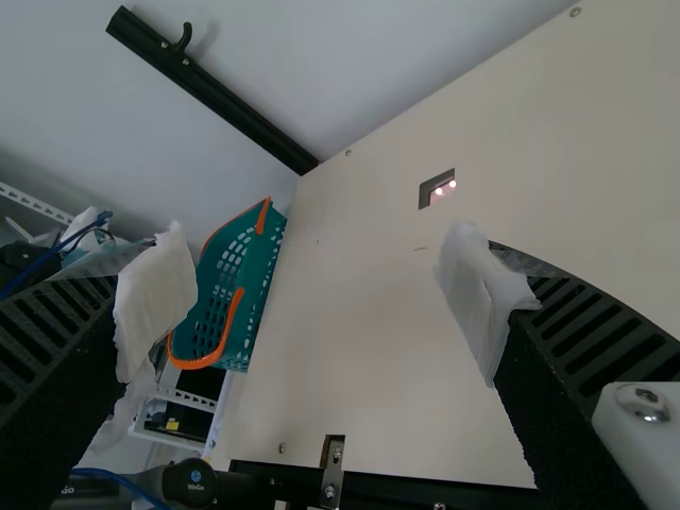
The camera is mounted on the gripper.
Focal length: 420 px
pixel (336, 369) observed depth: 58.6 centimetres.
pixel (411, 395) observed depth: 47.4 centimetres.
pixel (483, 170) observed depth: 55.3 centimetres.
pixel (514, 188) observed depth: 50.3 centimetres.
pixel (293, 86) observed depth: 81.8 centimetres.
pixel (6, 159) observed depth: 118.3 centimetres.
